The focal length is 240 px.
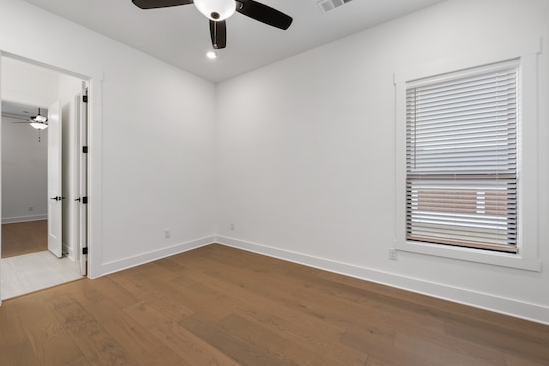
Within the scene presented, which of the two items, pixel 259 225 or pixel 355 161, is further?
pixel 259 225

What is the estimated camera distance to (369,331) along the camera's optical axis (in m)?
1.98

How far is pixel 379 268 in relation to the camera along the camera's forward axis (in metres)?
2.81

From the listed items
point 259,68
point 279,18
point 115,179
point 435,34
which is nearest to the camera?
point 279,18

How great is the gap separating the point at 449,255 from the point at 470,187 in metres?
0.69

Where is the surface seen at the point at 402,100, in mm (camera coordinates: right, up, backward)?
(1385, 898, -2599)

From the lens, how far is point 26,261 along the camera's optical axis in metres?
3.41

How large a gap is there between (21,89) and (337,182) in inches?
202

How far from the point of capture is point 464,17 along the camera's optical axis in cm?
228

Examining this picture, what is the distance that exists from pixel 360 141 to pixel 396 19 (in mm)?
1372

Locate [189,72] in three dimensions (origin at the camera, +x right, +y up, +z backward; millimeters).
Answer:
(-1414, 1842, -3917)

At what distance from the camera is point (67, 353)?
171 centimetres

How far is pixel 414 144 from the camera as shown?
8.60 ft

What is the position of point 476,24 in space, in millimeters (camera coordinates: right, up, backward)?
(1893, 1490, -2235)

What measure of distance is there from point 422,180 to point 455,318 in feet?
4.19

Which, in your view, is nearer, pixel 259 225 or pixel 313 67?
pixel 313 67

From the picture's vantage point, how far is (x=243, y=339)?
187cm

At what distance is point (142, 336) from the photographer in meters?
1.90

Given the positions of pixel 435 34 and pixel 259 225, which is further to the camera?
pixel 259 225

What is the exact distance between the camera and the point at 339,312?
225 centimetres

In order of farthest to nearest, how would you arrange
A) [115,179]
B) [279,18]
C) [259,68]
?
1. [259,68]
2. [115,179]
3. [279,18]

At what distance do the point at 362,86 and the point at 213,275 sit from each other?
115 inches

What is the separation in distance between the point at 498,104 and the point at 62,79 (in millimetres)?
5853
